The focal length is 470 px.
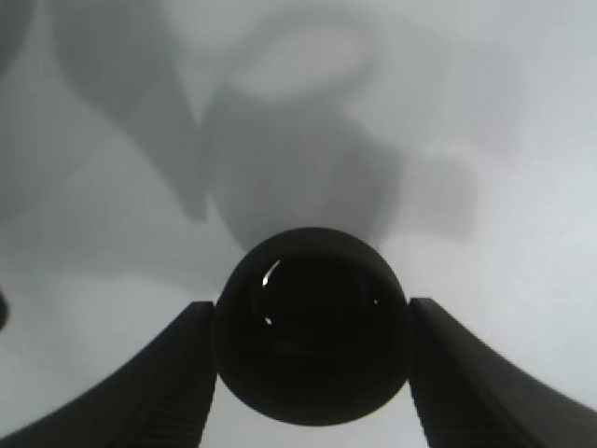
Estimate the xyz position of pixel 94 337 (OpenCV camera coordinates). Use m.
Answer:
(-0.072, 0.046, 0.167)

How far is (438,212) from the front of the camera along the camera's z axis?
0.144m

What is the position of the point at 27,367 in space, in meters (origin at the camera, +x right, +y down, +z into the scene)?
(-0.100, 0.058, 0.173)

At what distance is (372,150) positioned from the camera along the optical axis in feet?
0.461

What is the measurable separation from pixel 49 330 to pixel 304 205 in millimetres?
103

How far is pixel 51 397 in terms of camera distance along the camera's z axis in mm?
176

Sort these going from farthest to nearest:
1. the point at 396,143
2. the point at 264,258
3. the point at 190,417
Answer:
the point at 396,143 → the point at 264,258 → the point at 190,417

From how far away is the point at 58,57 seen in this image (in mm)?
141

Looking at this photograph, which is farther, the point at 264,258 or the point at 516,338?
the point at 516,338

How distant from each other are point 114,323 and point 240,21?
110 mm

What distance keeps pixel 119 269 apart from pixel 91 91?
0.058m

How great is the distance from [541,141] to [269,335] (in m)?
0.095

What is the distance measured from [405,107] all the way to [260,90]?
0.043 metres

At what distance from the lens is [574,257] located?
0.144m

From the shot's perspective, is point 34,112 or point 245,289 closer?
point 245,289

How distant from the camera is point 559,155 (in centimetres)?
13.6

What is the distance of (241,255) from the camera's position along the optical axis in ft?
0.504

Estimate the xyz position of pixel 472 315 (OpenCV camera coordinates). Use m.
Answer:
(0.056, 0.035, 0.152)

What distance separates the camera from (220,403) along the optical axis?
9.1 cm

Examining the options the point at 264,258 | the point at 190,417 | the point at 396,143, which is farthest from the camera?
the point at 396,143

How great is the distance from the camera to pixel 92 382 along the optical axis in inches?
6.79

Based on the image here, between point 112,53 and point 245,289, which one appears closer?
point 245,289

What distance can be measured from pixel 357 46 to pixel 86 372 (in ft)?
0.481
